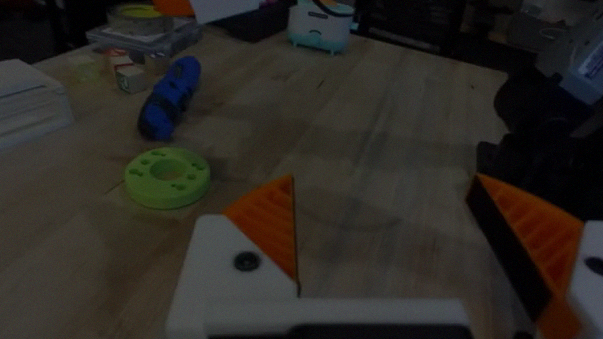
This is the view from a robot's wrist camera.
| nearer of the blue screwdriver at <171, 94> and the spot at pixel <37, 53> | the blue screwdriver at <171, 94> |
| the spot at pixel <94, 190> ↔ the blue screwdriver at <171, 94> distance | 16.7 centimetres |
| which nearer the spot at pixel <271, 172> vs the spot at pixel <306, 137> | the spot at pixel <271, 172> |
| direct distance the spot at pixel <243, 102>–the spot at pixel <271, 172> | 18.1 centimetres |
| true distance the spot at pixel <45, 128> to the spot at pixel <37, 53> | 261.0 centimetres |
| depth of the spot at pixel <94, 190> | 38.8 centimetres |
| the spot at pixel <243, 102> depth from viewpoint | 58.5 centimetres |
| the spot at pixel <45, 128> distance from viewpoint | 44.8 centimetres |
